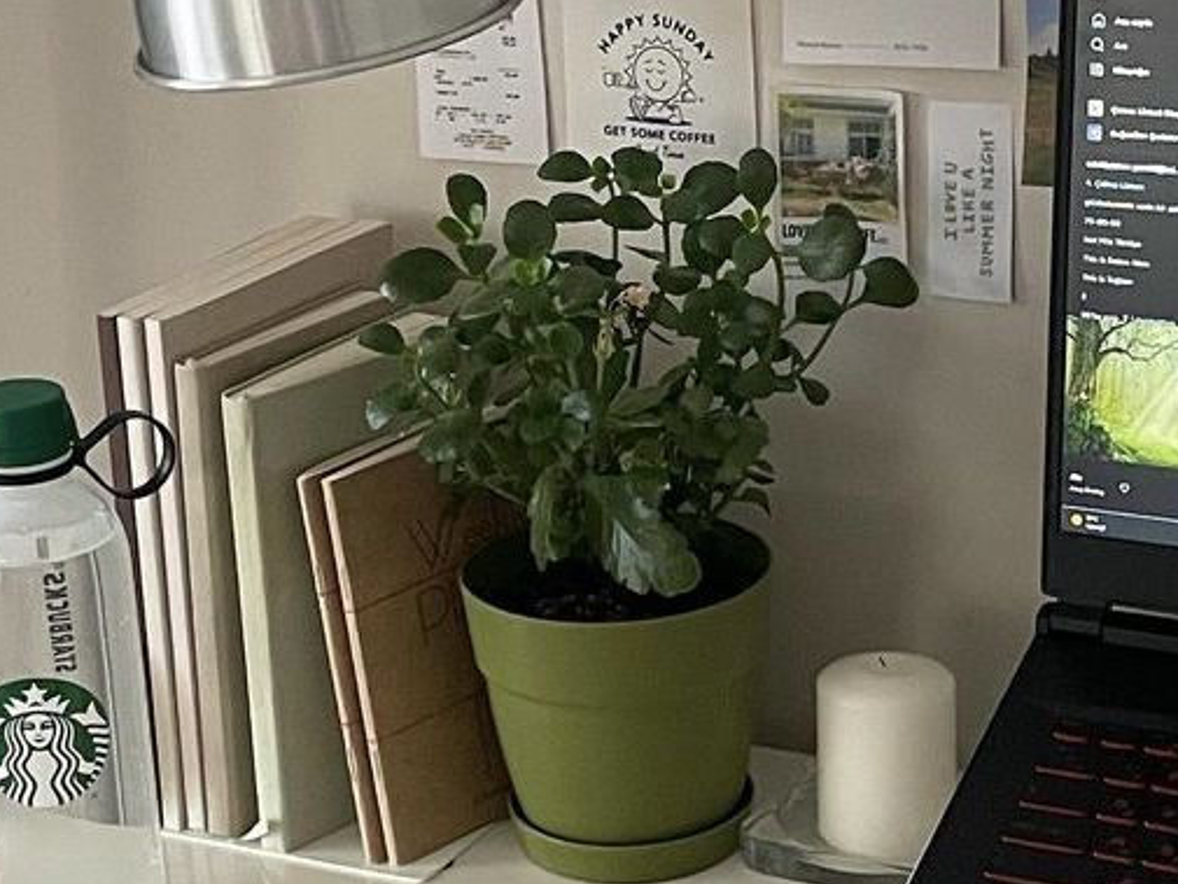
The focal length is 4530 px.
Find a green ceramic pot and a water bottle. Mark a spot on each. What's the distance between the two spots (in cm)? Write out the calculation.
Green ceramic pot: pixel (626, 714), depth ≈ 167.8 cm
Water bottle: pixel (54, 691), depth ≈ 164.3 cm
Offset in the image plane ≈ 20.8 cm
Depth offset = 167.8 − 164.3 = 3.5 cm
Distance = √(offset in the image plane² + depth offset²) = √(20.8² + 3.5²) = 21.1 cm
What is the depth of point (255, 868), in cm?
174.1
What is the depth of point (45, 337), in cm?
197.4
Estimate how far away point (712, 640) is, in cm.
167.8
